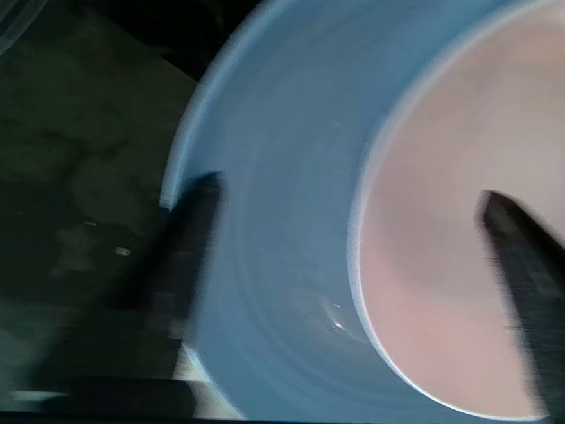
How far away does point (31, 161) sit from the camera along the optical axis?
0.154 m

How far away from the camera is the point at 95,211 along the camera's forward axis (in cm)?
15.9

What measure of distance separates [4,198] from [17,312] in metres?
0.043

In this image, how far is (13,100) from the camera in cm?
14.8

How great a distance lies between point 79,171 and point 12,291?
5.3 cm

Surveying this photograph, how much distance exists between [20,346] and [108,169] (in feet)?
0.257

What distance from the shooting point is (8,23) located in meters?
0.138

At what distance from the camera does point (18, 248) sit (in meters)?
0.161

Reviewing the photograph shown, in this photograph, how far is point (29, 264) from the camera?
162 mm

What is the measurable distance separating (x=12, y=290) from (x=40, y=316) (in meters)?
0.014

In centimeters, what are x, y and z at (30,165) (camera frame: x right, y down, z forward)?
(-8.9, -1.6, 15.5)

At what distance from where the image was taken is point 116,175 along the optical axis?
0.157 metres

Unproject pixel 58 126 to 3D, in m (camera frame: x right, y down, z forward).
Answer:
(-0.077, -0.030, 0.151)

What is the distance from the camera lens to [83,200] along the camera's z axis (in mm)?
157

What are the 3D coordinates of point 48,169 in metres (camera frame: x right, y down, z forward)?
(-0.083, -0.015, 0.155)

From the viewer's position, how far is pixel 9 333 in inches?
6.58
